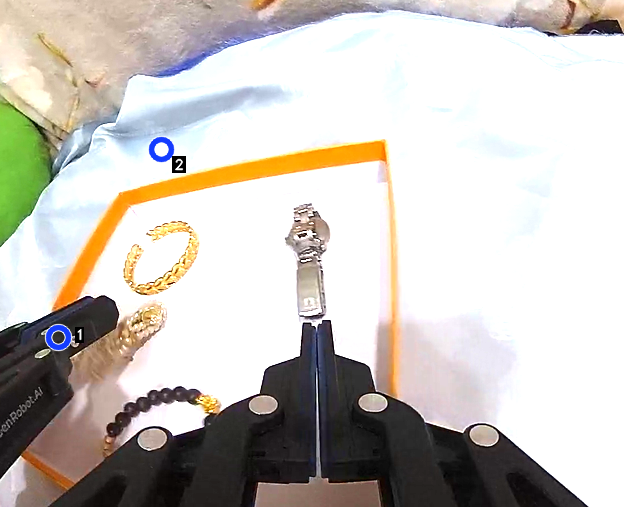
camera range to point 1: 12 cm
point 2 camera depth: 31 cm
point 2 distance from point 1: 24 cm
